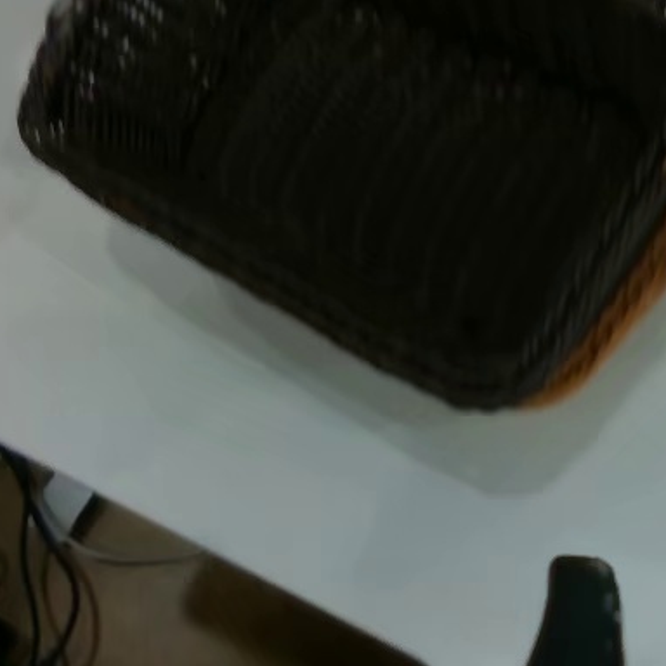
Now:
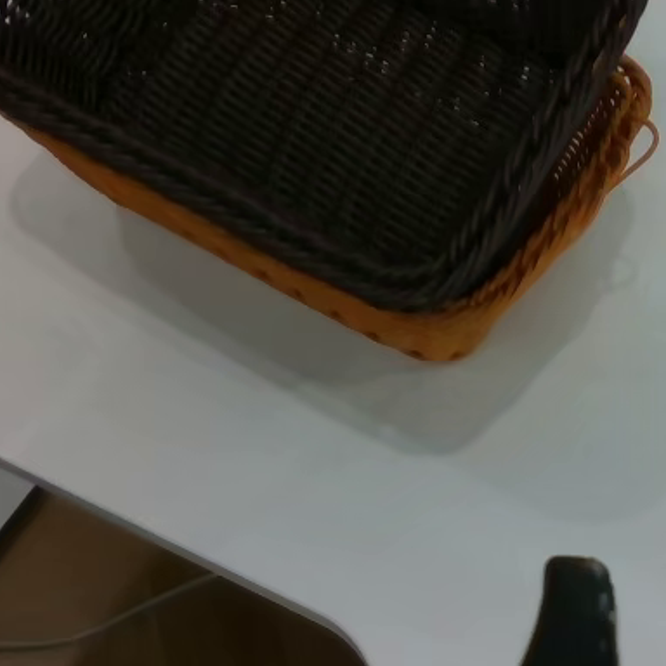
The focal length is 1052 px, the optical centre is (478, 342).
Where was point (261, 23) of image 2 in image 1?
[335, 69]
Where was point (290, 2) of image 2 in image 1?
[363, 45]
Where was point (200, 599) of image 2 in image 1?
hidden
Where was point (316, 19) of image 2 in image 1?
[389, 63]
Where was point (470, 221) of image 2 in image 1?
[541, 330]
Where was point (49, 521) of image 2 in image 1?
hidden
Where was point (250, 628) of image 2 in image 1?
hidden
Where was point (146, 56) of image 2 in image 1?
[227, 107]
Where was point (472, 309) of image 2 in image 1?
[546, 394]
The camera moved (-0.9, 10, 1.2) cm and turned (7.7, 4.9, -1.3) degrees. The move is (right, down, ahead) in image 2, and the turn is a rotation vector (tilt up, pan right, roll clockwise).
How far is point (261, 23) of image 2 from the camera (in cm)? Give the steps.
Same point in image 1: (335, 69)
Lens distortion: small
Corrected for the turn = (335, 69) rotated by (-7.7, -4.9, 1.3) degrees = (251, 209)
Parallax in y = 209 - 23 = 186 px
Pixels from centre = 209 - 342 = -133 px
Depth = (focal length × move down - pixels from centre × move ahead) / parallax = (1052 × 10 - (-133) × 1.2) / 186 = (10520 - (-159.6)) / 186 = 10679.6 / 186 = 57.4 cm
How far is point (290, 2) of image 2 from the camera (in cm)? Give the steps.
Same point in image 1: (363, 45)
Lens distortion: small
Corrected for the turn = (363, 45) rotated by (-7.7, -4.9, 1.3) degrees = (280, 187)
Parallax in y = 187 - 2 = 185 px
Pixels from centre = 187 - 342 = -155 px
Depth = (focal length × move down - pixels from centre × move ahead) / parallax = (1052 × 10 - (-155) × 1.2) / 185 = (10520 - (-186)) / 185 = 10706 / 185 = 57.9 cm
